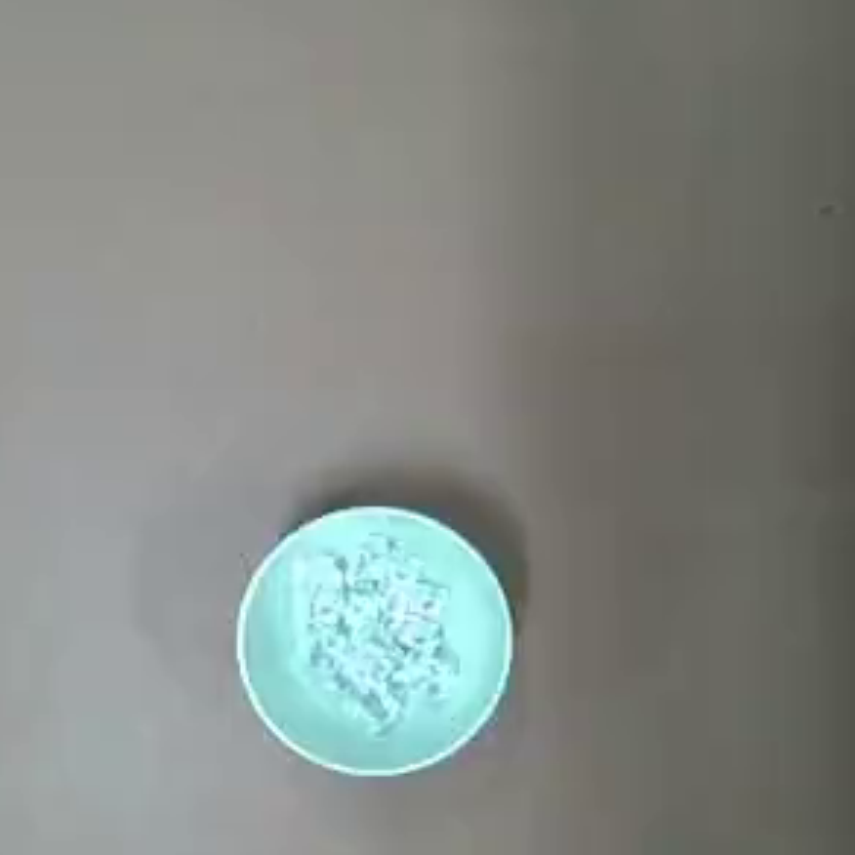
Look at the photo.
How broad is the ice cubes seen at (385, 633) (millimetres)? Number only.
75
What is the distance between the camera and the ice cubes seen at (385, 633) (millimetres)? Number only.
596
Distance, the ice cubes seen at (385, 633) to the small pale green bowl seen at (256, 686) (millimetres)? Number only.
74
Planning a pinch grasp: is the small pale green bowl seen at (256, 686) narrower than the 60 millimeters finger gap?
No
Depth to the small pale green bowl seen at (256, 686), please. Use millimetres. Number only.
569
